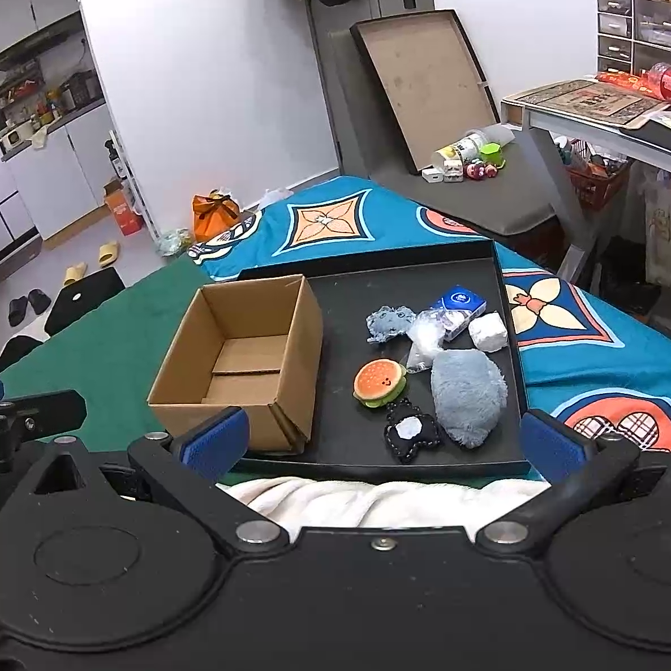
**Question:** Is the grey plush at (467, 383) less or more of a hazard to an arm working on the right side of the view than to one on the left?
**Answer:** more

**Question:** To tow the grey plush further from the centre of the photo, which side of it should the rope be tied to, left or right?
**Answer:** right

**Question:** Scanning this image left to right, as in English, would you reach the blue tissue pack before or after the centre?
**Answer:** after

